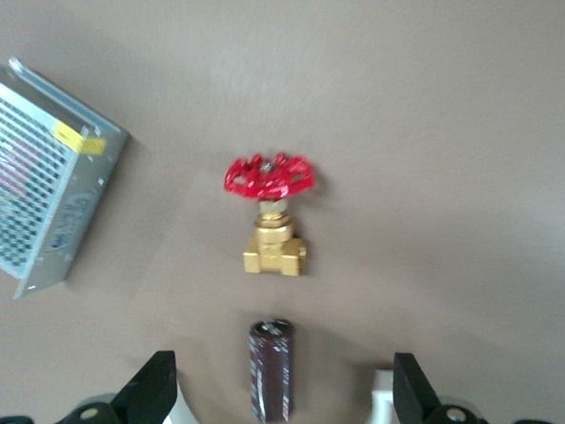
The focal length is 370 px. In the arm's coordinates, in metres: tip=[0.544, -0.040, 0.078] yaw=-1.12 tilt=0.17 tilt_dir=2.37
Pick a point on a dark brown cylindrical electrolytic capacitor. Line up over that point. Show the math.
Dark brown cylindrical electrolytic capacitor: at (272, 337)
Going straight down, the gripper lands at: (313, 305)
Offset right in the image ≈ -0.024 m
Offset up in the image ≈ -0.015 m
Image right, in the arm's axes = (cos(yaw), sin(yaw)) = (cos(-1.12), sin(-1.12)) = (0.436, -0.900)
Image up, in the arm's axes = (-sin(yaw), cos(yaw)) = (0.900, 0.436)
Move = offset right × image right + offset up × image up = -0.024 × (0.436, -0.900) + (-0.015) × (0.900, 0.436) = (-0.024, 0.015) m
Target = tip + move = (0.544, -0.040) + (-0.024, 0.015) = (0.520, -0.025) m
Distance to move = √((-0.024)² + 0.015²) = 0.028 m
Lined up to begin with (within 0.02 m)? 0.028 ≥ 0.02, so no
